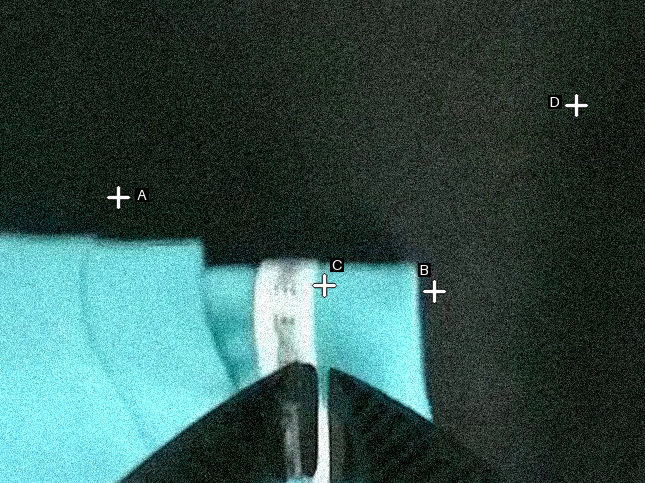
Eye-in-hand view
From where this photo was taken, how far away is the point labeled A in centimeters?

14.5 centimeters

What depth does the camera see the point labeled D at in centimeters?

13.5 centimeters

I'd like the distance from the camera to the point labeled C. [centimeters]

14.3 centimeters

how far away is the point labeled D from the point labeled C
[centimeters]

5.9 centimeters

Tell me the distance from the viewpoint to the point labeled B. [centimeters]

14.2 centimeters

